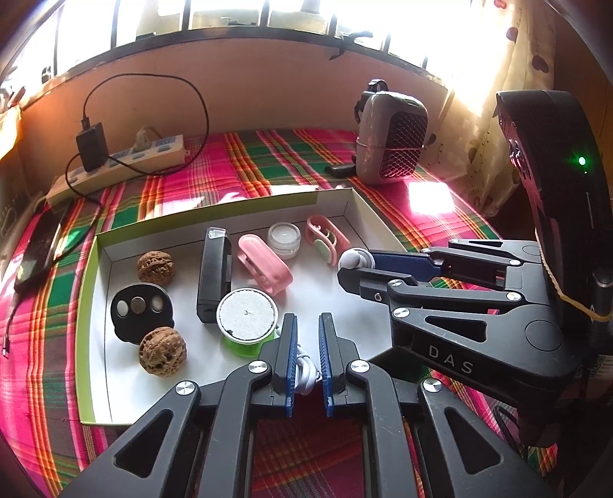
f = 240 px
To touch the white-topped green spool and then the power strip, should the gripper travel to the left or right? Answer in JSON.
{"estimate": "left"}
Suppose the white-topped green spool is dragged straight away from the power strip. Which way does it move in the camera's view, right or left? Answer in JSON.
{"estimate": "right"}
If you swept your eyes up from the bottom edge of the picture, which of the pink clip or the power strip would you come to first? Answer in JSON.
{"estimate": "the pink clip"}
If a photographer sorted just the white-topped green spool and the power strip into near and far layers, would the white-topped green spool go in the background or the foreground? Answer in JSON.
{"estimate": "the foreground"}
